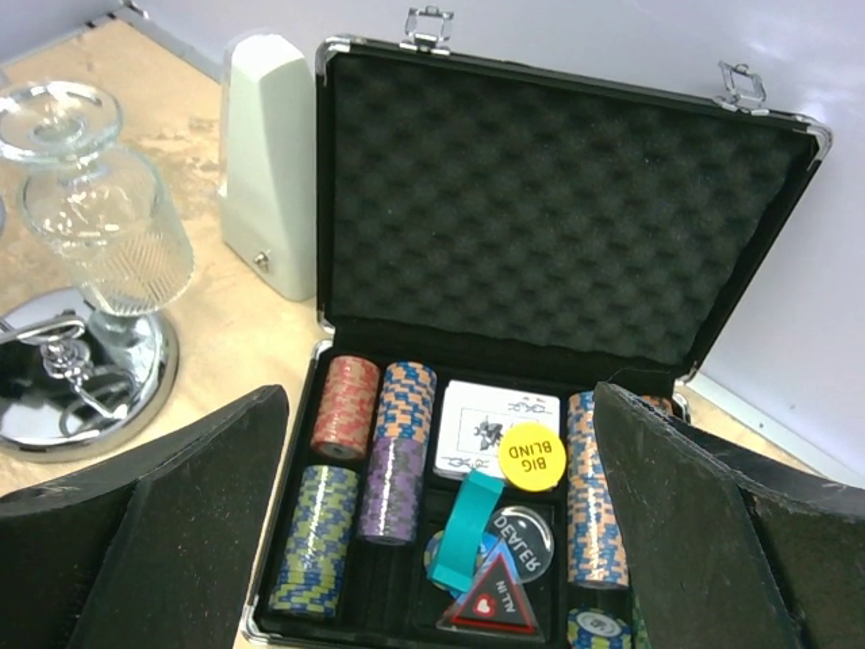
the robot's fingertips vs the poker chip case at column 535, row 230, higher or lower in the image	lower
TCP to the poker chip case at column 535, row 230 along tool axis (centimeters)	20.5
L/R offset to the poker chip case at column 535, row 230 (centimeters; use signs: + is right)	6.4
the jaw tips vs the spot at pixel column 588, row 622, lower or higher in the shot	higher
